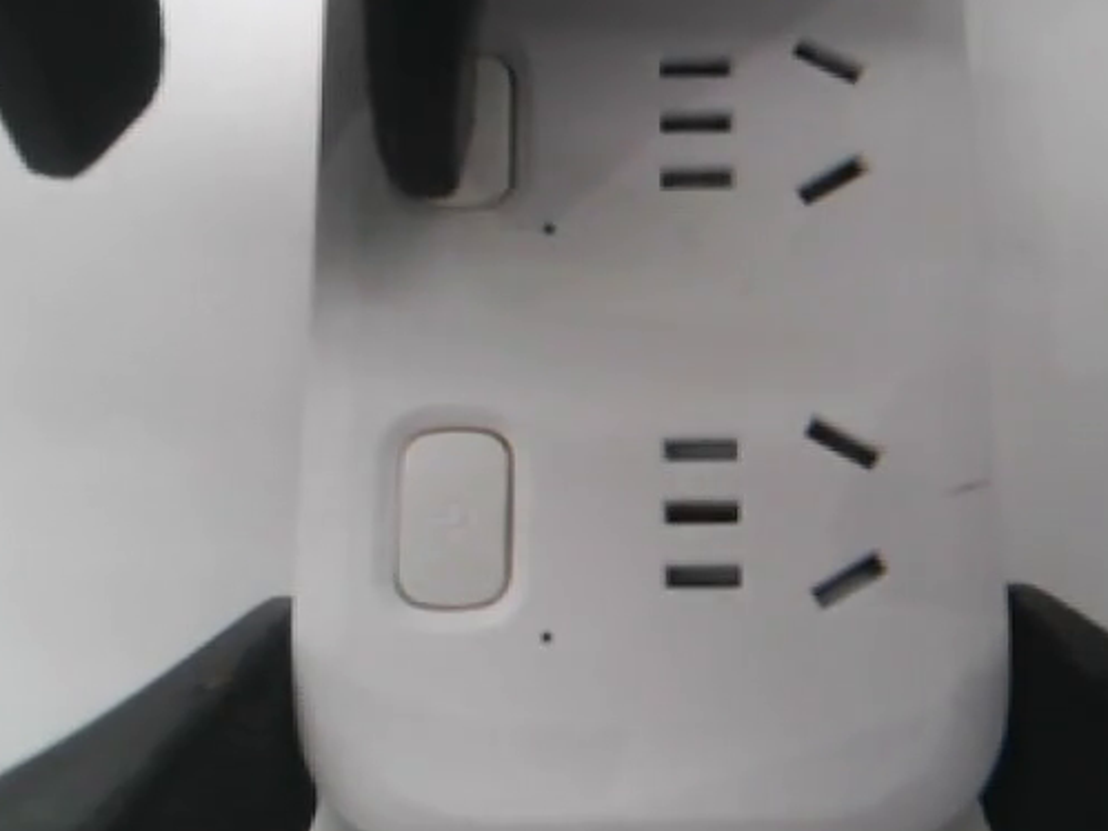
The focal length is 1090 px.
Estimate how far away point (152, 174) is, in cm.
14.6
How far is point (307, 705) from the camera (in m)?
0.107
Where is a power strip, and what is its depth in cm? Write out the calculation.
Location: (645, 361)
Opposite edges: (307, 399), (989, 399)
Size in the image = 989 - 307 = 682 px
Physical size ~ 7.0 cm
Distance = focal length * physical size / size in the image = 1090 * 7.0 / 682 = 11.2 cm
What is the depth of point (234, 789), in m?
0.097
